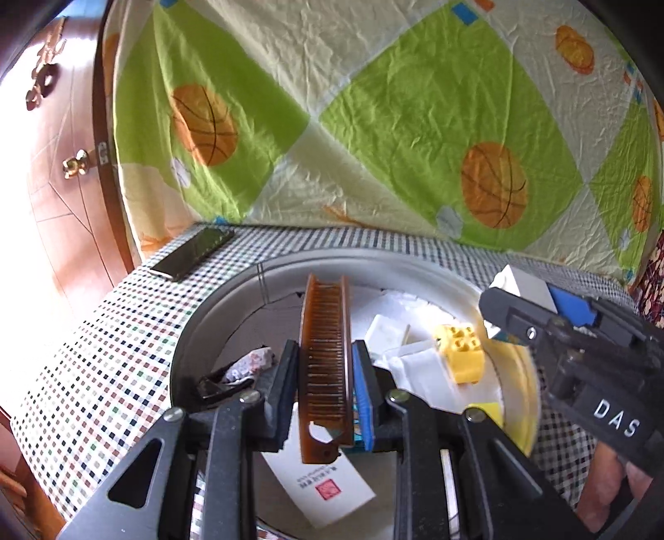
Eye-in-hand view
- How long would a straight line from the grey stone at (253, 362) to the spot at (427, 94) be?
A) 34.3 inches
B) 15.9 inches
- B) 15.9 inches
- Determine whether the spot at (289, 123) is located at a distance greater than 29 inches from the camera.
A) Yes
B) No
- B) No
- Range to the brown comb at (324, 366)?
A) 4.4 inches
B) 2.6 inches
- A) 4.4 inches
